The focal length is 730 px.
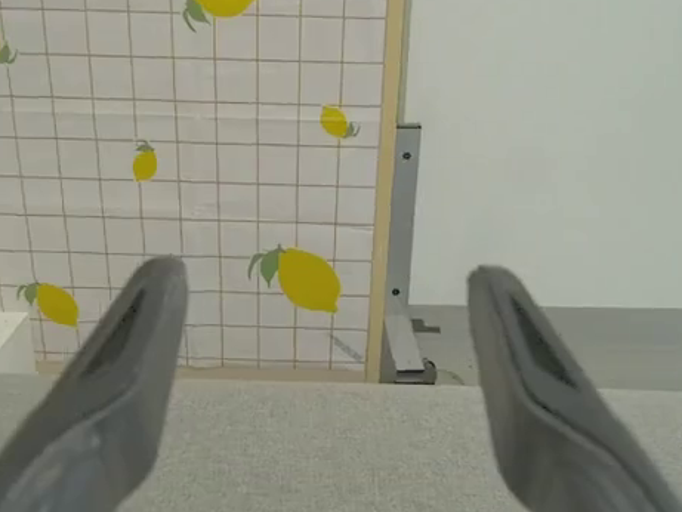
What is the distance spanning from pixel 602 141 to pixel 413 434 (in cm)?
77.3

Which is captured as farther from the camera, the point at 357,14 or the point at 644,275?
the point at 644,275

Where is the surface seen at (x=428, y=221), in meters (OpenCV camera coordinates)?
(0.131, -0.052, 1.100)

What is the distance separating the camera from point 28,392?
0.440 meters

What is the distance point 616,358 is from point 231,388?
0.882 metres

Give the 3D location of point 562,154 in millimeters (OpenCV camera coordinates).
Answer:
(318, -146, 1063)

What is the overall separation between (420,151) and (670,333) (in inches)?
20.67

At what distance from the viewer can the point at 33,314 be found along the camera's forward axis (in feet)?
3.164

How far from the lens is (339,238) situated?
0.926 metres

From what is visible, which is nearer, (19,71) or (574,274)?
(19,71)

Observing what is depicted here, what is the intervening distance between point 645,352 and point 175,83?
0.843 metres

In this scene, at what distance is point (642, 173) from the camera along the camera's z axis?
1.078 meters

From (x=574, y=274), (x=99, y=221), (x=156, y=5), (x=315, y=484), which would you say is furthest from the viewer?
(x=574, y=274)

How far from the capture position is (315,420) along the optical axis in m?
0.417

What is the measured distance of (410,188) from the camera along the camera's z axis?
1.026 m

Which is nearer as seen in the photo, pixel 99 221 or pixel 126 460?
pixel 126 460

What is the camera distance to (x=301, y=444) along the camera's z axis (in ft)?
1.300

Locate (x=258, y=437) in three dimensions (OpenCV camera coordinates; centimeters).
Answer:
(-4.5, 9.8, 39.9)

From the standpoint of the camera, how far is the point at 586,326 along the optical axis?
3.899ft

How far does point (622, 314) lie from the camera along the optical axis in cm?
118.4

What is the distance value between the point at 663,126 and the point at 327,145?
0.504m

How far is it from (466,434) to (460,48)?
0.704 m

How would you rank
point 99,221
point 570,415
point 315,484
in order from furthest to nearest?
point 99,221 > point 315,484 > point 570,415
